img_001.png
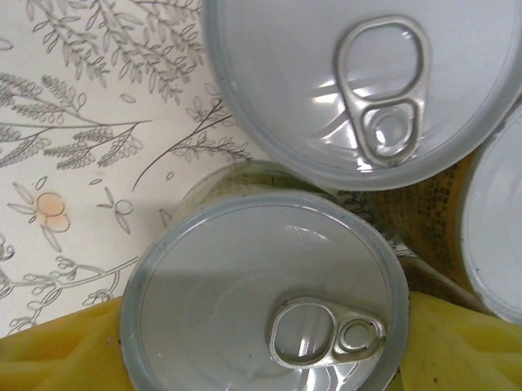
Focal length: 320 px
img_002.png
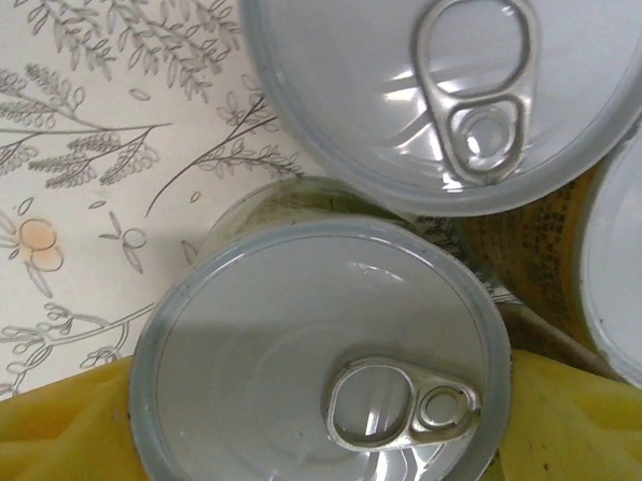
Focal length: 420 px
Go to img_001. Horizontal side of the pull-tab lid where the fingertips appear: left
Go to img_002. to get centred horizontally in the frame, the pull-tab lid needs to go left.
